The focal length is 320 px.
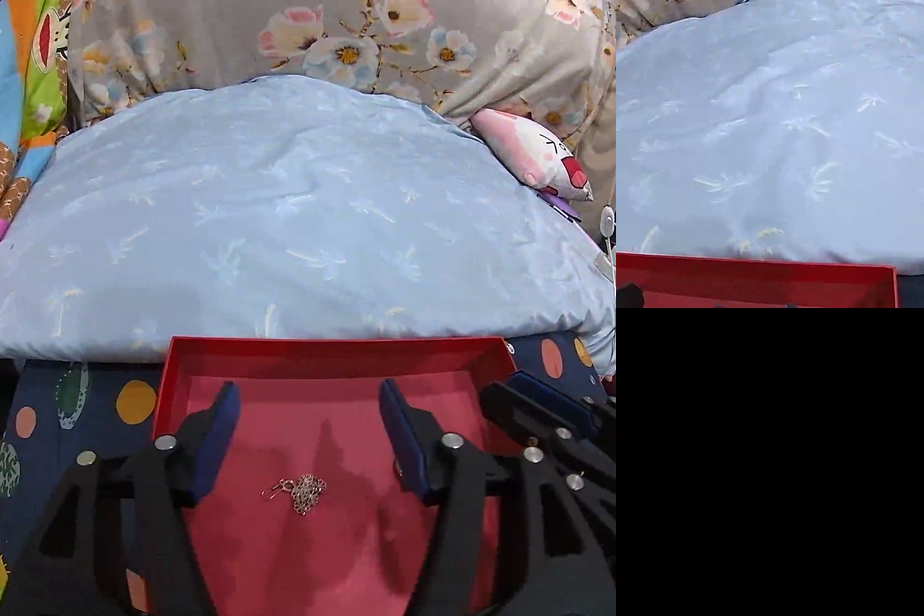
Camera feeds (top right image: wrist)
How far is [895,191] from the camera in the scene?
0.789ft

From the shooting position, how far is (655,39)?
80.4cm

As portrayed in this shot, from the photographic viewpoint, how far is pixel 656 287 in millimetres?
221

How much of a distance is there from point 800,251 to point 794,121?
6.75 inches

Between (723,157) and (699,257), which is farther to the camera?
(723,157)

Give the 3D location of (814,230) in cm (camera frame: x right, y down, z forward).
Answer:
(3.2, 5.3, 22.0)

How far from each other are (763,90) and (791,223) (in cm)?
24.1

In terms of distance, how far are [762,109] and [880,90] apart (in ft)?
0.50

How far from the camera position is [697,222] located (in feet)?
0.80

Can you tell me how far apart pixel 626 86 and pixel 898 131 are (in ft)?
1.60

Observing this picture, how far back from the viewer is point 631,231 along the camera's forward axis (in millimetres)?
247

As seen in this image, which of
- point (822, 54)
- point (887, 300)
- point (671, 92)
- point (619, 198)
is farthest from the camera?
point (822, 54)

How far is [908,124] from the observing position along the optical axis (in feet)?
1.05

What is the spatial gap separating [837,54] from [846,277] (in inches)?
16.57

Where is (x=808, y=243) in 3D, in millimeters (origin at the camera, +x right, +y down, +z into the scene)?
(26, 60, 210)

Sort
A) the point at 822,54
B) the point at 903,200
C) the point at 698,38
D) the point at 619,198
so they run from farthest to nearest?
1. the point at 698,38
2. the point at 822,54
3. the point at 619,198
4. the point at 903,200

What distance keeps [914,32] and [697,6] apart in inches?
23.91

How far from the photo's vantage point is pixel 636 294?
0.13m

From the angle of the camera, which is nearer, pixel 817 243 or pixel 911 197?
pixel 817 243

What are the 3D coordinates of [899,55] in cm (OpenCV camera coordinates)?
(21.5, -17.7, 50.1)

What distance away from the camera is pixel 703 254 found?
0.21 m

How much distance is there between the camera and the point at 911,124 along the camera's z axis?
32.2 centimetres

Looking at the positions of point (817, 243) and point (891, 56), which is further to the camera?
point (891, 56)
